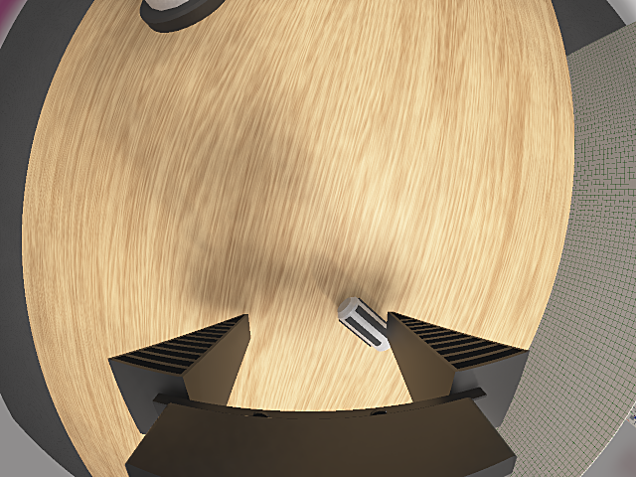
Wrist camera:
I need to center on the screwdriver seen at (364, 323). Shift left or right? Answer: right
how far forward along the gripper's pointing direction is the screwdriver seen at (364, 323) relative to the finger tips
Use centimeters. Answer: 0.8 cm
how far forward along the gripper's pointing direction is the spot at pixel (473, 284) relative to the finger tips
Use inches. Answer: 1.1 in
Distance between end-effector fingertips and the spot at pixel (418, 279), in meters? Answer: 0.082 m
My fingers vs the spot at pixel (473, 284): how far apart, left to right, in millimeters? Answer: right by 126 mm
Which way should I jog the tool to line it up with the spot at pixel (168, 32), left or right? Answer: left
